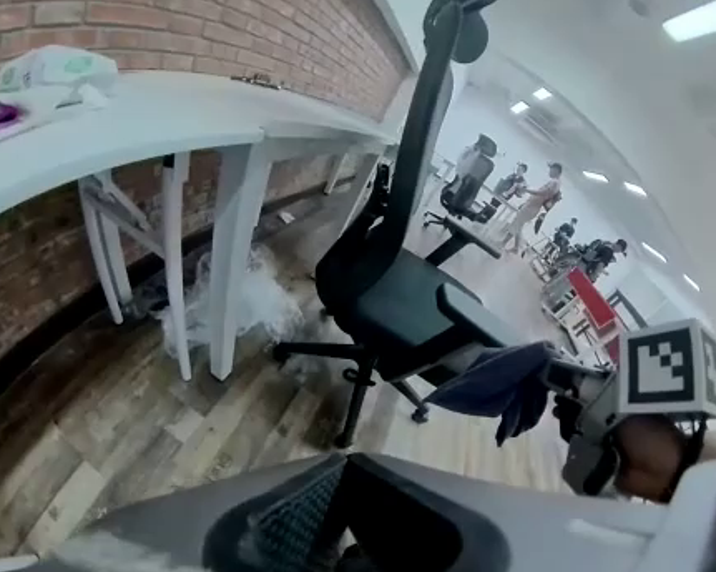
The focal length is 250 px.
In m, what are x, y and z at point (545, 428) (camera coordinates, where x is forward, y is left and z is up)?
(1.291, -1.285, -0.885)

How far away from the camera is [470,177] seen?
247.6cm

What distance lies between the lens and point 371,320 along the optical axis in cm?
55.2

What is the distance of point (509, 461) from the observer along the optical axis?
0.972 meters

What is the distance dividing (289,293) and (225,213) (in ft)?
2.639

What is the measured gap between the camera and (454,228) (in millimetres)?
854

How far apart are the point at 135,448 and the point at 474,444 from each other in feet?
4.322

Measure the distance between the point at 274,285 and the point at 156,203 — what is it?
0.554 m

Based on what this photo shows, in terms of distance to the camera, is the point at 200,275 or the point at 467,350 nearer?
the point at 467,350

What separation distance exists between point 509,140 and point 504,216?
2199 mm

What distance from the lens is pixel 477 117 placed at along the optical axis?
16.141ft

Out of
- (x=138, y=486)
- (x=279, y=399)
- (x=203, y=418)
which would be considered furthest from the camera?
(x=279, y=399)

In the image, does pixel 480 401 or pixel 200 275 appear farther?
pixel 200 275

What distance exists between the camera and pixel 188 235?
99.6cm

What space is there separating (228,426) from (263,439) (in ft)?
0.380

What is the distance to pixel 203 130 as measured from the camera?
0.197m

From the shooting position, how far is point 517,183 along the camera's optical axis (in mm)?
3984

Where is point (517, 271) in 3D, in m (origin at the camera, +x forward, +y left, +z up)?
(3.653, -2.498, 0.291)

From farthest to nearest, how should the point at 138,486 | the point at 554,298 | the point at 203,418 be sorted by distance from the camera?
the point at 554,298 → the point at 203,418 → the point at 138,486

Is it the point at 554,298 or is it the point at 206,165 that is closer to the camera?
the point at 206,165

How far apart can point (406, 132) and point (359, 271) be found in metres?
0.271

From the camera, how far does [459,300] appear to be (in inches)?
16.08

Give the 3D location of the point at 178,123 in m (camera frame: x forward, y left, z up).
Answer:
(0.187, 0.160, 0.158)
